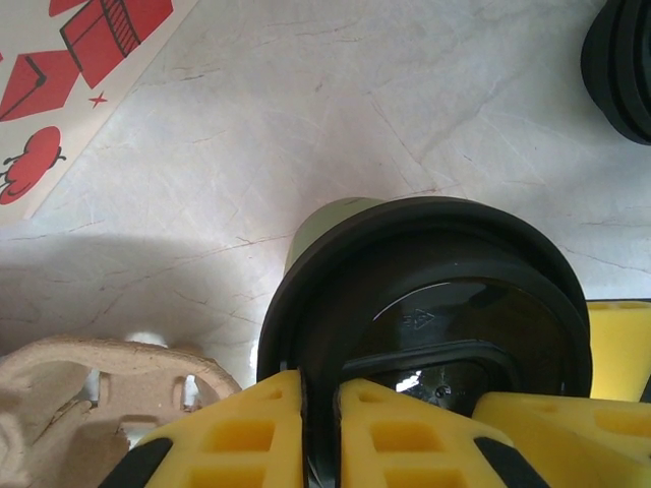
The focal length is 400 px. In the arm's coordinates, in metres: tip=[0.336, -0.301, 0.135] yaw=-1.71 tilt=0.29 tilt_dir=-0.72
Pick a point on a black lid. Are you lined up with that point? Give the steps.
Black lid: pixel (437, 306)
Where the gripper would land: (323, 396)
Gap right in the picture ≈ 0.025 m
Gap up in the picture ≈ 0.022 m
Picture right, in the arm's axes = (cos(yaw), sin(yaw)) = (cos(-1.71), sin(-1.71)) = (-0.139, -0.990)
Picture up, in the arm's axes = (-sin(yaw), cos(yaw)) = (0.990, -0.139)
Move = gap right × picture right + gap up × picture up = 0.025 × (-0.139, -0.990) + 0.022 × (0.990, -0.139) = (0.018, -0.028) m
New position = tip + move = (0.336, -0.301) + (0.018, -0.028) = (0.354, -0.329) m
Distance to move = √(0.018² + (-0.028)²) = 0.033 m
Lined up (within 0.02 m)? 0.033 ≥ 0.02, so no
